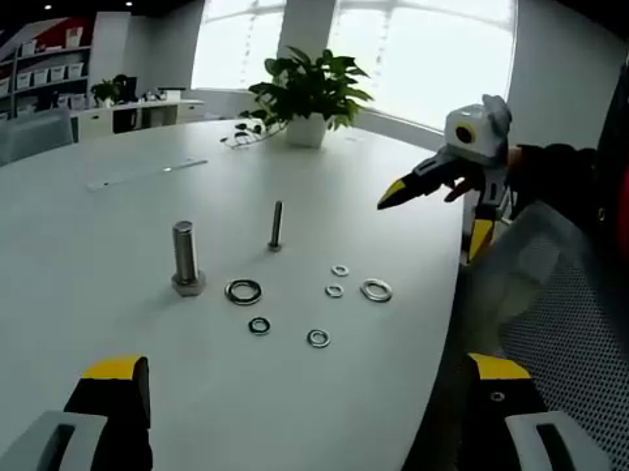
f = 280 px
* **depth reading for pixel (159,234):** 31.5cm
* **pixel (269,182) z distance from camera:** 55.6cm
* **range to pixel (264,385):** 17.5cm
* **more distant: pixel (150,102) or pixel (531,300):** pixel (150,102)
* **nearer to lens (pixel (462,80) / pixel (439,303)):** pixel (439,303)
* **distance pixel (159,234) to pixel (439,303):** 35.7cm
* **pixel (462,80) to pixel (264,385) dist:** 270.8cm
